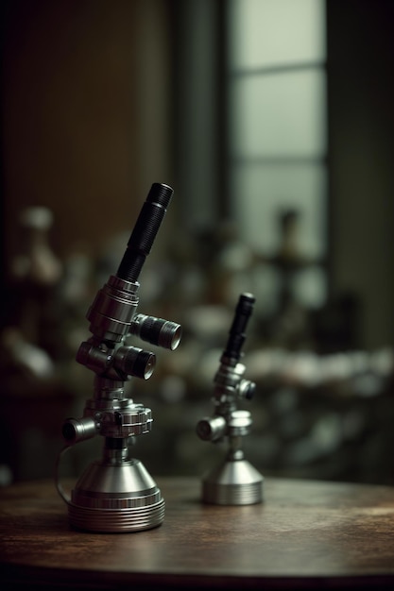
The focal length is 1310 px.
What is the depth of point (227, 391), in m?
1.65
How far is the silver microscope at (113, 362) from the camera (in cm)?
147.4
